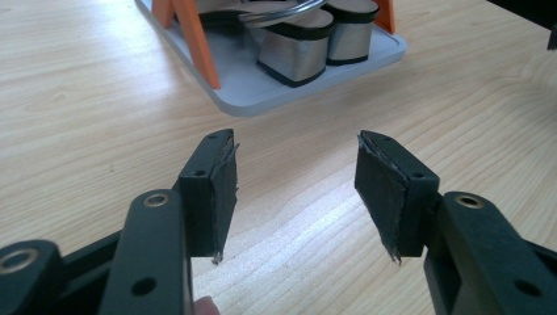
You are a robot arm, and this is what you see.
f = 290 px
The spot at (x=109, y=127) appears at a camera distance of 21cm.
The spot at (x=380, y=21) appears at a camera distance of 35cm.
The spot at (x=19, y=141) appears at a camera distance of 20cm.
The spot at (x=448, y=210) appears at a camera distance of 7cm.
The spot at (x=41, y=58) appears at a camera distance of 25cm.
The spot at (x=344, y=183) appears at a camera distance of 21cm.
